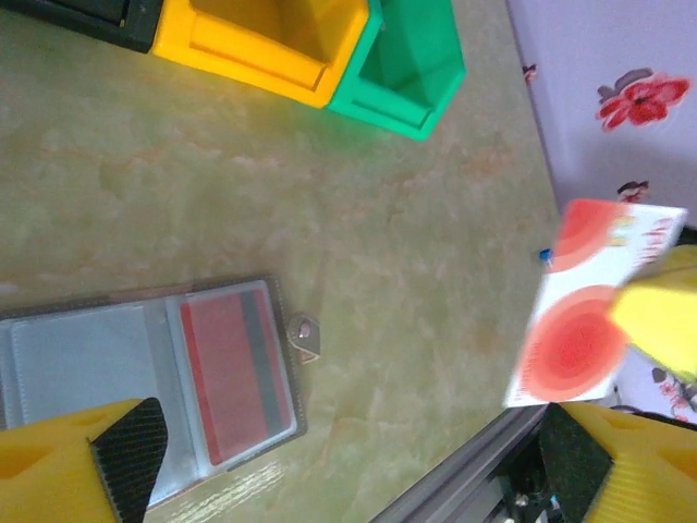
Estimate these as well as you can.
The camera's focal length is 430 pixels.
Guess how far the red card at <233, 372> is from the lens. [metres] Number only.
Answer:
0.237
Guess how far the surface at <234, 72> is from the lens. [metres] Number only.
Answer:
0.253
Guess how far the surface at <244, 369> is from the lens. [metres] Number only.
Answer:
0.242
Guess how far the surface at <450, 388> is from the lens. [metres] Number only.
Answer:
0.390
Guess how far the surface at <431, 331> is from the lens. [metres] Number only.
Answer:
0.387
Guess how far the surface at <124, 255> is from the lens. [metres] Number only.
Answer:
0.218
